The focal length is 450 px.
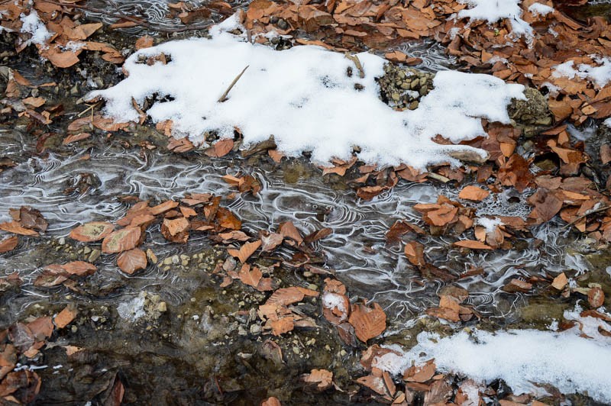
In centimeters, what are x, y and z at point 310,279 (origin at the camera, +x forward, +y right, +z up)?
(283, 3, -48)

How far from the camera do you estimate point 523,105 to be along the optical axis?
3525mm

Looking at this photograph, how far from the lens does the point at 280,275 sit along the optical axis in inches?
111

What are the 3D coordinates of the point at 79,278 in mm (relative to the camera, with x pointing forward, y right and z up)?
(2730, -1364, -458)

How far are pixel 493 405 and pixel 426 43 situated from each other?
316cm

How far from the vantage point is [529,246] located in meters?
3.06

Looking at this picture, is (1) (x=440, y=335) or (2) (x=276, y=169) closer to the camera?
(1) (x=440, y=335)

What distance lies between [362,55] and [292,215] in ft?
5.12

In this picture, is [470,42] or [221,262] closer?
[221,262]

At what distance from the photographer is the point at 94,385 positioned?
232cm

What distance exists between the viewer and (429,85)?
3721 mm

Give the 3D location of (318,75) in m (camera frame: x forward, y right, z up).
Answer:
(3.69, 0.11, 1.04)

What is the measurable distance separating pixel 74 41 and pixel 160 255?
7.46 feet

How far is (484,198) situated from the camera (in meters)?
3.28

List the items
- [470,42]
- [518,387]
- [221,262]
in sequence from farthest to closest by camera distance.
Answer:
[470,42] → [221,262] → [518,387]

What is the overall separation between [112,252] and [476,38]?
3596mm

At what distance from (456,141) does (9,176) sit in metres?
3.35

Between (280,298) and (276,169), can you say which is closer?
(280,298)

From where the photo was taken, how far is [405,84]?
12.1ft

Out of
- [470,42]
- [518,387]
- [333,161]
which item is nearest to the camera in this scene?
[518,387]

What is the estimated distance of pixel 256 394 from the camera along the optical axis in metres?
2.38

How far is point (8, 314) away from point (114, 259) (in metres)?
0.62

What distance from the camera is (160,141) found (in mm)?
3596
